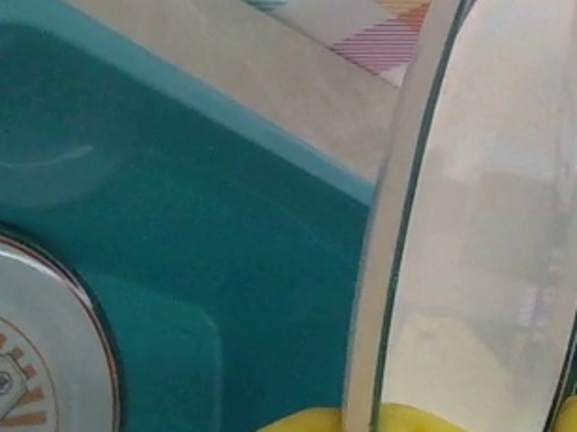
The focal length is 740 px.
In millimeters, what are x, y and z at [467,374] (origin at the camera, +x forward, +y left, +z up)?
(151, -37, -33)

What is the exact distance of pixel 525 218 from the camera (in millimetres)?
169

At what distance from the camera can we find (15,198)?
0.355 meters

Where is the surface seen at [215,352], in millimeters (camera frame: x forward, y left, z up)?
(511, 49, -91)

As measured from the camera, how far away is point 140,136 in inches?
11.77

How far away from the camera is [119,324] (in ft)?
1.491

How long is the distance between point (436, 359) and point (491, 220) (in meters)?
0.033

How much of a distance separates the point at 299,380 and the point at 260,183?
173 millimetres

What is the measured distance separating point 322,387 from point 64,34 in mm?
289

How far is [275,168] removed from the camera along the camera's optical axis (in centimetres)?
32.9

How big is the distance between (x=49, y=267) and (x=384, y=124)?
46.6cm

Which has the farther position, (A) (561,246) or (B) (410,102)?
(A) (561,246)

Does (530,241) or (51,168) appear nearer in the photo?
(530,241)

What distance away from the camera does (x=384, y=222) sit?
7.5cm

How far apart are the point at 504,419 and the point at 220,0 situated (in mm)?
499

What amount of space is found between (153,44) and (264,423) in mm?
273

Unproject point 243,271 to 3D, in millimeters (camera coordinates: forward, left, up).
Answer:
(465, 27, -34)

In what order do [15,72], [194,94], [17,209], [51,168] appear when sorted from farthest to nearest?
[17,209] → [51,168] → [194,94] → [15,72]

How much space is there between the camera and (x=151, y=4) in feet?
1.765

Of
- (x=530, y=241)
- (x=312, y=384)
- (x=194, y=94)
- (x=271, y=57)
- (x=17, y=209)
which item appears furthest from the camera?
(x=271, y=57)

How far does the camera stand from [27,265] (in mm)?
385

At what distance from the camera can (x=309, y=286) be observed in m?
0.453

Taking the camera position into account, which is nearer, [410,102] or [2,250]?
[410,102]
